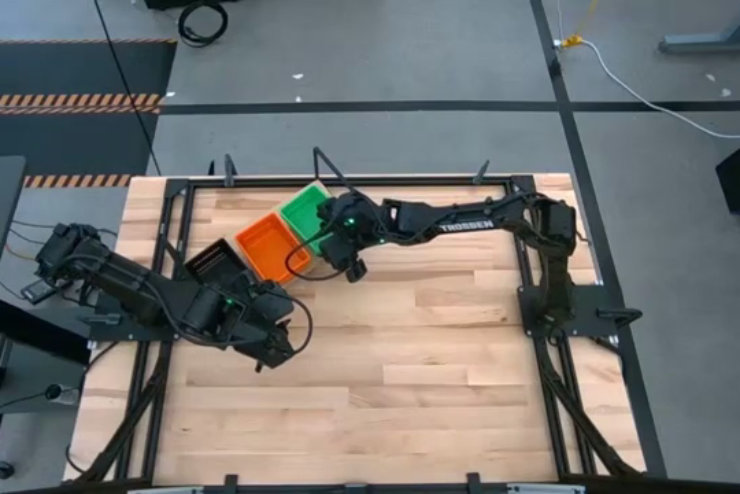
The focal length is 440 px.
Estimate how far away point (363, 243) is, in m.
0.871
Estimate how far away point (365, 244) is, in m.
0.874
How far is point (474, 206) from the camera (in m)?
0.742
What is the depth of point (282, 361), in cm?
76.4
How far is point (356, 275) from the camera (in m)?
0.919
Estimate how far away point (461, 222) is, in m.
0.744
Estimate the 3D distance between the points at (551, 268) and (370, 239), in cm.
34.2
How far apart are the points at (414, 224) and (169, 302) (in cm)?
42.4
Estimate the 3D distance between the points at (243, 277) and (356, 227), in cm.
23.0
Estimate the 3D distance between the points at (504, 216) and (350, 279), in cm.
35.1
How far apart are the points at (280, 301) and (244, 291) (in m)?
0.091
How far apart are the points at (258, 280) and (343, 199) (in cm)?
21.8
